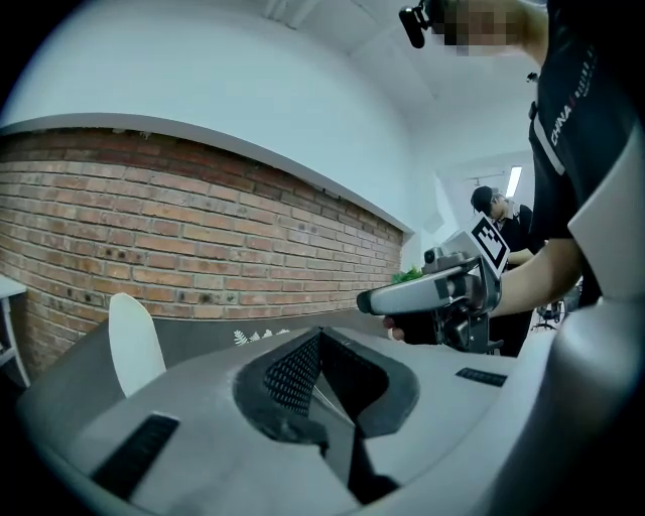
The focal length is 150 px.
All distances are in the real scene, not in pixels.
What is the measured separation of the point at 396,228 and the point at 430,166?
850 millimetres

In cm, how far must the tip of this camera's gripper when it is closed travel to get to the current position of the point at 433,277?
10.2

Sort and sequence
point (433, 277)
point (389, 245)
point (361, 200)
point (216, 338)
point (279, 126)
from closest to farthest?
point (433, 277)
point (216, 338)
point (279, 126)
point (361, 200)
point (389, 245)

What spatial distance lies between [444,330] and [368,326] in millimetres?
605

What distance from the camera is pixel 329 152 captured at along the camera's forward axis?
677mm

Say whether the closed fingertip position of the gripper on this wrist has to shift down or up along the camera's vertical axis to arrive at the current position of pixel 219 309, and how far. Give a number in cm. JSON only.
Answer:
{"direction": "down", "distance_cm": 16.3}

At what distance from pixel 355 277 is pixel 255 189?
0.78m

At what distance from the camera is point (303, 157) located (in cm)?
59.0

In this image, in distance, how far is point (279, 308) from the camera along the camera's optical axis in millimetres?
682

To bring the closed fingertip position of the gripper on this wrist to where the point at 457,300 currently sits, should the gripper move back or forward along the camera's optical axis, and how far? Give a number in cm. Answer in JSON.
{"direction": "forward", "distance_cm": 2.2}

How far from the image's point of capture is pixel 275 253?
2.199 ft

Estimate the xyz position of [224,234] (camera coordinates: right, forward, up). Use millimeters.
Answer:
(-383, 536, 84)

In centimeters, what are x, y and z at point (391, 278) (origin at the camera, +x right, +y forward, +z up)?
(63.9, 131.9, -21.1)

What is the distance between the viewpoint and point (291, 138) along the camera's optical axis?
1.811ft

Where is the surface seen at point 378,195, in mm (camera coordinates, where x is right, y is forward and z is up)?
(373, 935, 403)

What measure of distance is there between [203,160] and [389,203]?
1123 mm

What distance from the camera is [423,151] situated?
137.9cm

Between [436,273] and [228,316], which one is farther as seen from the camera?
[228,316]

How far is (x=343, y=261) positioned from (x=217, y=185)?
76.1cm

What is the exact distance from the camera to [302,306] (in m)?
0.76

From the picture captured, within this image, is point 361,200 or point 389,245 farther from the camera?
point 389,245

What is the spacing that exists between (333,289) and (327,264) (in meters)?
0.16

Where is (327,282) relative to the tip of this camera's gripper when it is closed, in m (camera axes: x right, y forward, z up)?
(0.021, 0.744, -0.100)

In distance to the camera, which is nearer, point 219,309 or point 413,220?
point 219,309

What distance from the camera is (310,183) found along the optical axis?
2.546 feet

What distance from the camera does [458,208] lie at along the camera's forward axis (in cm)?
171.2

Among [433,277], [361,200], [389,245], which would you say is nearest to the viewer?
[433,277]
